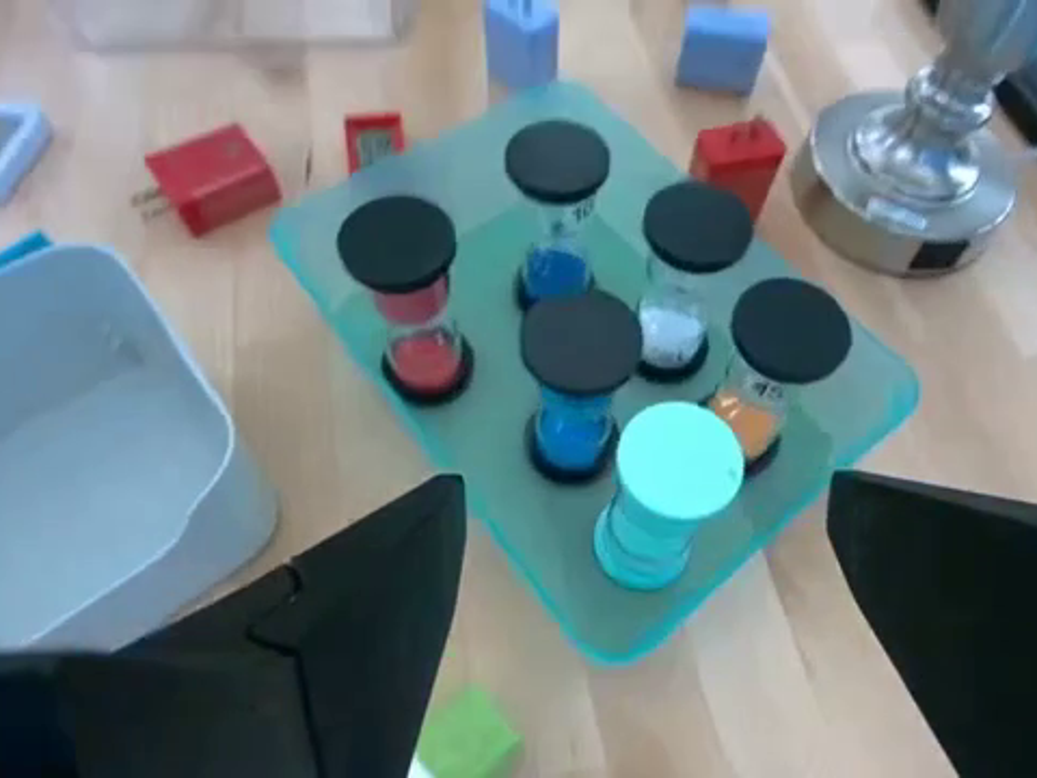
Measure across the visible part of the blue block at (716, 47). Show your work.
True span ≈ 5.5 cm
Opposite edges: (683, 42), (764, 55)
Span in pixels = √((764 - 683)² + (55 - 42)²) = 82 px
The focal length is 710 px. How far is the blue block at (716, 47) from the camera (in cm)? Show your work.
Depth = focal length × true span / span in pixels = 710 × 5.5 / 82 = 47.6 cm
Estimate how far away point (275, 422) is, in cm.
34.4
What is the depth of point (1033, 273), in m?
0.429
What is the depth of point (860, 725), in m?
0.296
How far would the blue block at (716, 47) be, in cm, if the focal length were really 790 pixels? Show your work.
Depth = focal length × true span / span in pixels = 790 × 5.5 / 82 = 53.0 cm
